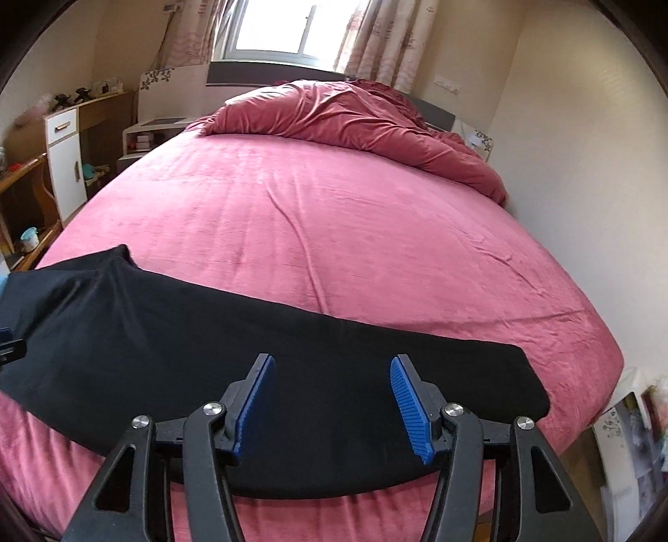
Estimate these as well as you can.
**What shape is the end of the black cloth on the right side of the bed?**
The right end of the black cloth is rounded at its corners.

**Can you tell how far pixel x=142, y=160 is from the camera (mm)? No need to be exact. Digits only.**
612

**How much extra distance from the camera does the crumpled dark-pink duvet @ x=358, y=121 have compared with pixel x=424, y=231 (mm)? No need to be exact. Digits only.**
423

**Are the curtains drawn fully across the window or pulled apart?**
The curtains are pulled apart, leaving the window uncovered in the middle.

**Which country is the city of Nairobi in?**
Nairobi is in Kenya.

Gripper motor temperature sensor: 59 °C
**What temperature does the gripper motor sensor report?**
59 °C

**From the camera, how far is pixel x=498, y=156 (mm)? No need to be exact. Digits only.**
1777

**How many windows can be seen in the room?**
There is one window.

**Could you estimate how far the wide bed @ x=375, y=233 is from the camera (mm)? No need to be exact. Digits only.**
514

